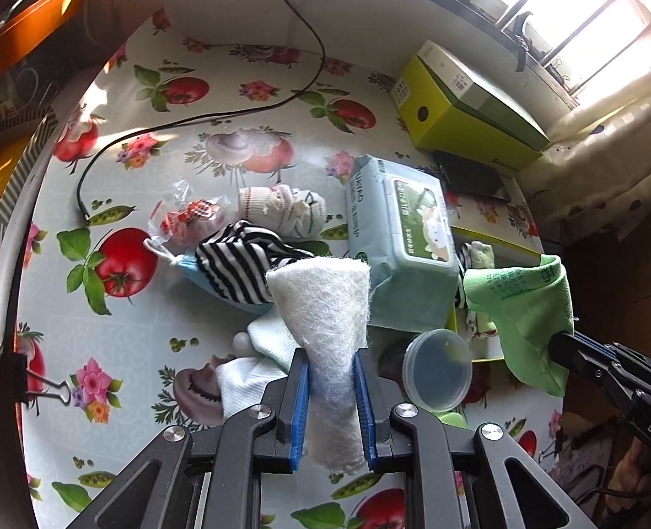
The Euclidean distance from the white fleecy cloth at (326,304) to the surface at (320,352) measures 1.9 cm.
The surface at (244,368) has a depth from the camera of 18.6 cm.
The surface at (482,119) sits 32.6 cm from the camera.
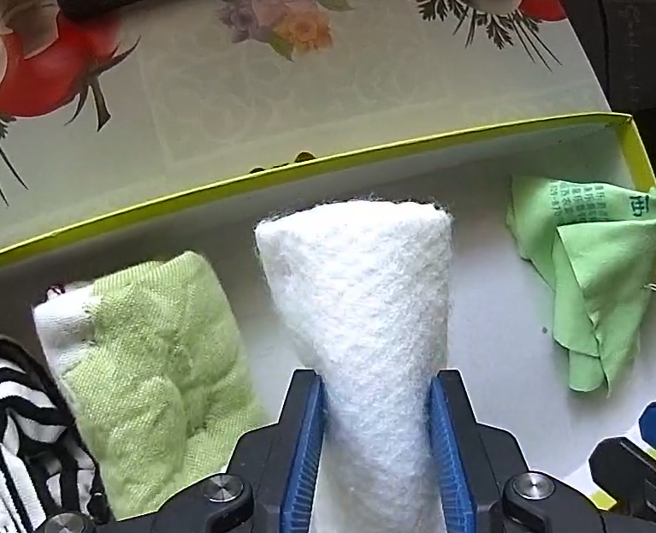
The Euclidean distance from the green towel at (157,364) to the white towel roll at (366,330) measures 5.2 cm.
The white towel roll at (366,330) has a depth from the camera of 11.5 cm.
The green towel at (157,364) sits 12.3 cm from the camera.
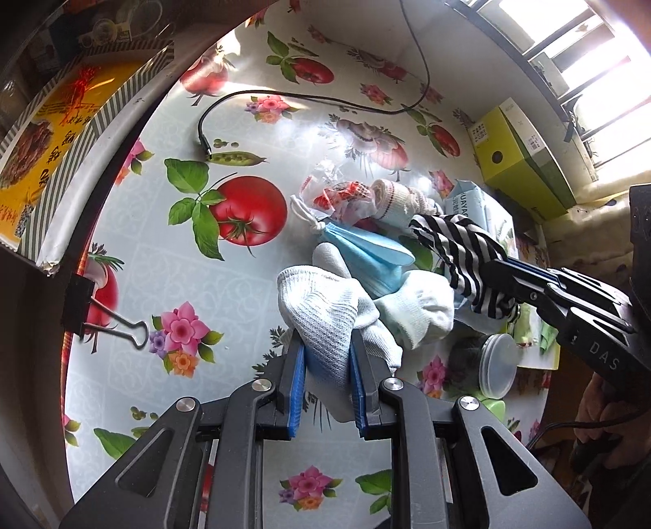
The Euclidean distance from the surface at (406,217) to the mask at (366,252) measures 5.6 cm.
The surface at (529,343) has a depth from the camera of 25.9 cm.
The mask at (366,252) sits 21.0 cm from the camera.
